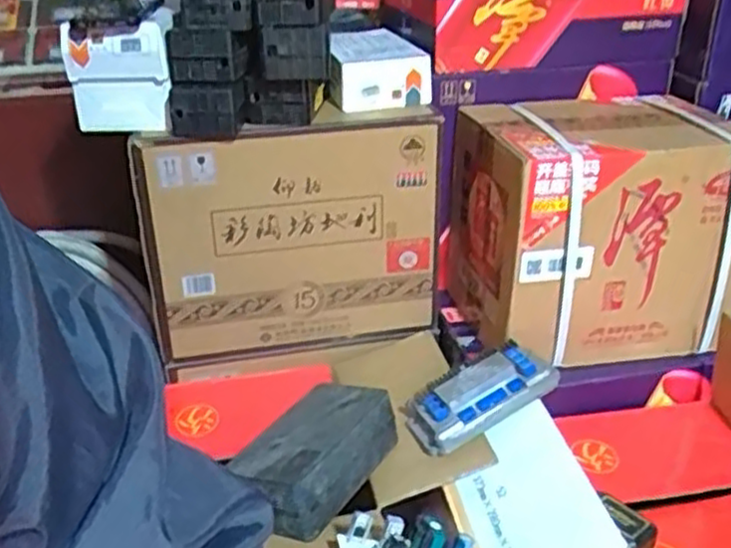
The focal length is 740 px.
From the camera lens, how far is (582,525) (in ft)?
2.302

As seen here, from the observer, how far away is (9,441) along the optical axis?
0.789ft

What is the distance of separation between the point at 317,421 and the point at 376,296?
24.3 centimetres

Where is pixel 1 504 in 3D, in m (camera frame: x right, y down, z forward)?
(-0.113, 0.072, 0.231)

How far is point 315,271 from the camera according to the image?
3.195 ft

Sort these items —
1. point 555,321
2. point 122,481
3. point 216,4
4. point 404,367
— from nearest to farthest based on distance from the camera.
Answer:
point 122,481 < point 216,4 < point 555,321 < point 404,367

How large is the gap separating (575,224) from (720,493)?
344 mm

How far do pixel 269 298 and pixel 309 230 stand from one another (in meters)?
0.109

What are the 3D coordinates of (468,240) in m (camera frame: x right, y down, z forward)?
(0.138, -0.045, 0.996)

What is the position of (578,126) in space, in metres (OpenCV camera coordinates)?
(0.252, -0.175, 0.881)

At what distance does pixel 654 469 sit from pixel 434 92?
1.718 feet

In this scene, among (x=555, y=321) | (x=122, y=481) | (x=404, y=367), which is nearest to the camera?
(x=122, y=481)

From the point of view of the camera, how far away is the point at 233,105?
844 millimetres

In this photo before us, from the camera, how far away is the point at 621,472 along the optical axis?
0.882m

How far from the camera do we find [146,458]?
289 mm

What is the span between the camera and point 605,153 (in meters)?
0.820

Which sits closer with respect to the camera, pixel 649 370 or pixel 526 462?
pixel 526 462

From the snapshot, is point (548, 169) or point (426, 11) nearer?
point (548, 169)

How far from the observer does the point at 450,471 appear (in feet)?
2.724

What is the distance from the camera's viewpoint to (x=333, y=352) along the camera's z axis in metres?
1.025

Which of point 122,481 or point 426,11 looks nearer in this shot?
point 122,481

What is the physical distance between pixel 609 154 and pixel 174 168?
0.495m

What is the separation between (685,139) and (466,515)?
19.46 inches
